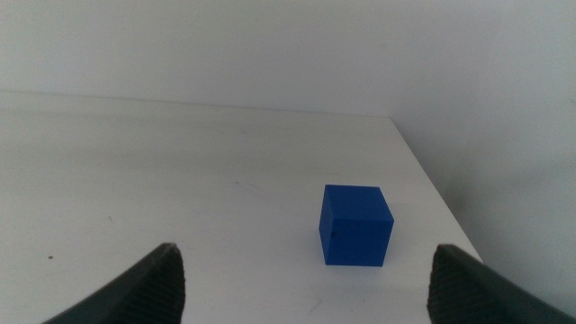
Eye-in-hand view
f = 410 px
How far into the scene is the point at (285,170), counting from the camera in centimetres? Tell me briefly.

Its depth is about 47.9 cm.

How far is the point at (279,143) from where the picture was taken in centimetres? Tell me briefly.

Approximately 54.1 cm.

I want to know how far the point at (202,25) is from the camera. [centimetres] Tell me briefly.

57.6 cm, roughly.

Of the point at (179,148) and the point at (450,35), which is a longer way from the camera? Tell me briefly.

The point at (450,35) is more distant.

the camera and the point at (526,223) more than 30 cm apart? True or false?

true

From the camera, how far is the point at (72,165) in centimetres? Tell me briefly.

Approximately 45.1 cm.

